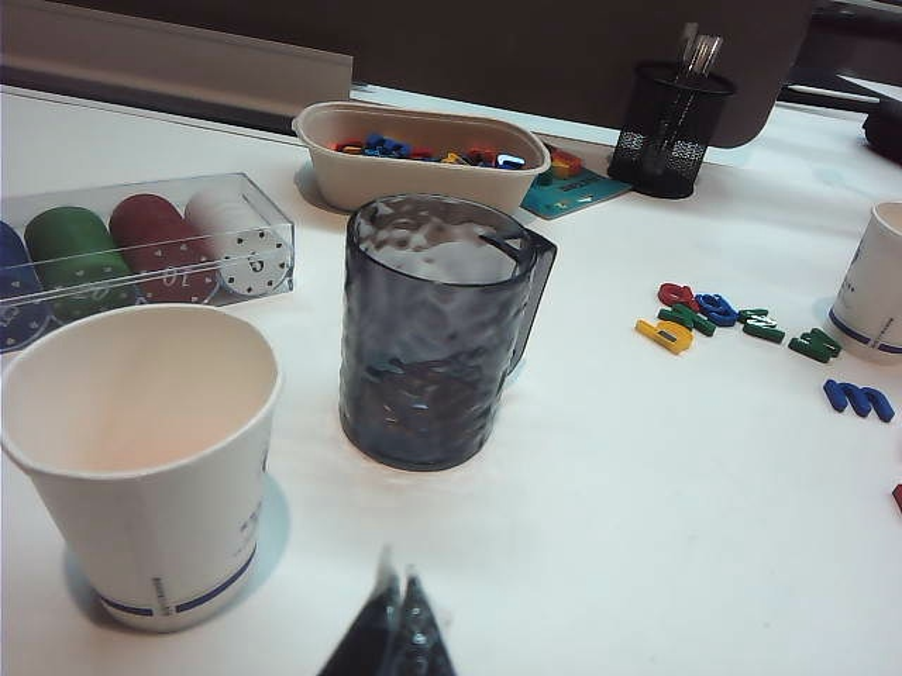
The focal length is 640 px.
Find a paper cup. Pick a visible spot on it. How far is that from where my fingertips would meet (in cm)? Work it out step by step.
Where the fingertips would meet: pixel (399, 585), depth ≈ 9.6 cm
Paper cup: pixel (143, 457), depth ≈ 22.7 cm
Forward = object depth - fingertip depth = 22.7 - 9.6 = 13.1 cm
Right of the fingertips ≈ -10.3 cm
Down from the fingertips ≈ 0.6 cm
Distance = √(forward² + right² + down²) = √(13.1² + (-10.3)² + 0.6²) = 16.7 cm
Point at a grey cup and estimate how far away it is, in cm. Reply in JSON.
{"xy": [434, 331], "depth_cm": 23.3}
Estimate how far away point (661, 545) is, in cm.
26.6
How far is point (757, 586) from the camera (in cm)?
25.8
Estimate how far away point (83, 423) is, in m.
0.202
